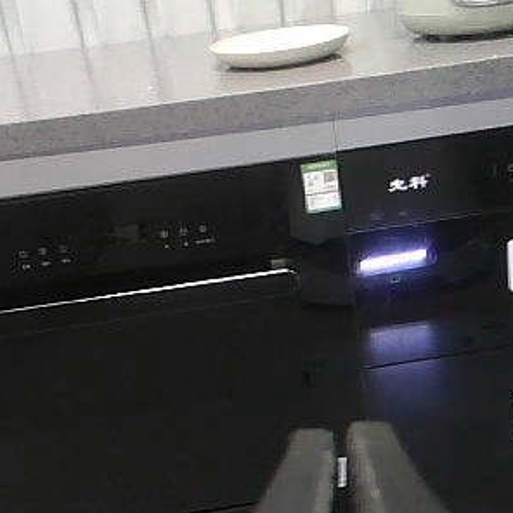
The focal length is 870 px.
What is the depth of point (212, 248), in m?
1.102
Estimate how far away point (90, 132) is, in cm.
102.3
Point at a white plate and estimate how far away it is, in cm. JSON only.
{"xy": [300, 44], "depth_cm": 123.2}
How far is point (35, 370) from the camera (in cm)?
113.2
